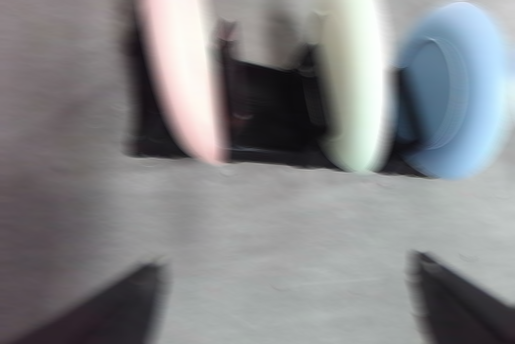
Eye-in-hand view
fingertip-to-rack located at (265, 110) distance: 0.355 meters
